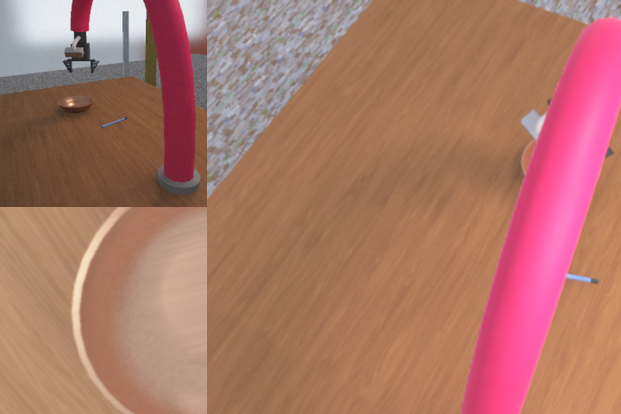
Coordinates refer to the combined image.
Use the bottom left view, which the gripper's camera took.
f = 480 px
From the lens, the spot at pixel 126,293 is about 23.8 centimeters away.
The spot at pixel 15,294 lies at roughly 25.2 centimeters from the camera.
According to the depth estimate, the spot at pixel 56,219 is 23.5 centimeters from the camera.
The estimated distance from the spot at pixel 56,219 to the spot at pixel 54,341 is 6.6 centimeters.
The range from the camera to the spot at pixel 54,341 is 26.2 centimeters.
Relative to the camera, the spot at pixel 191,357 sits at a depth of 25.5 centimeters.
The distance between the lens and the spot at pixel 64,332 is 26.0 centimeters.
